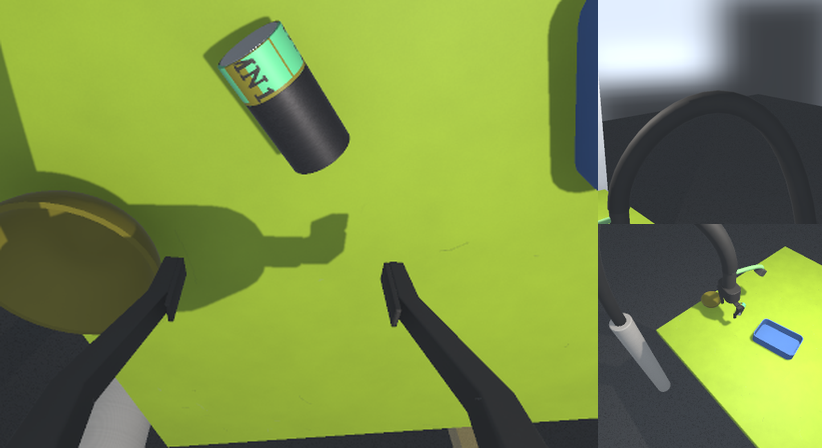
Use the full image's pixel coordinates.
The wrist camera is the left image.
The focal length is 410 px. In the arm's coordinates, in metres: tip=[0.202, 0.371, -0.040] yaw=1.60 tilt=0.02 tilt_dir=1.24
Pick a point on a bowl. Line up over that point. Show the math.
Bowl: pixel (60, 259)
Where the gripper would land: (283, 205)
Gap right in the picture ≈ -0.115 m
Gap up in the picture ≈ -0.035 m
Picture right, in the arm's axes = (cos(yaw), sin(yaw)) = (cos(1.60), sin(1.60)) = (-0.029, 1.000)
Picture up, in the arm's axes = (-sin(yaw), cos(yaw)) = (-1.000, -0.029)
Move = gap right × picture right + gap up × picture up = -0.115 × (-0.029, 1.000) + (-0.035) × (-1.000, -0.029) = (0.038, -0.114) m
Target = tip + move = (0.202, 0.371) + (0.038, -0.114) = (0.240, 0.257) m
Distance to move = √(0.038² + (-0.114)²) = 0.120 m
Lined up before the move (within 0.02 m)? 0.120 ≥ 0.02, so no
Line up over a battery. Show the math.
Battery: pixel (285, 98)
Where the gripper would land: (283, 205)
Gap right in the picture ≈ -0.001 m
Gap up in the picture ≈ 0.065 m
Picture right, in the arm's axes = (cos(yaw), sin(yaw)) = (cos(1.60), sin(1.60)) = (-0.029, 1.000)
Picture up, in the arm's axes = (-sin(yaw), cos(yaw)) = (-1.000, -0.029)
Move = gap right × picture right + gap up × picture up = -0.001 × (-0.029, 1.000) + 0.065 × (-1.000, -0.029) = (-0.065, -0.003) m
Target = tip + move = (0.202, 0.371) + (-0.065, -0.003) = (0.137, 0.368) m
Distance to move = √((-0.065)² + (-0.003)²) = 0.065 m
Lined up before the move (within 0.02 m)? 0.065 ≥ 0.02, so no
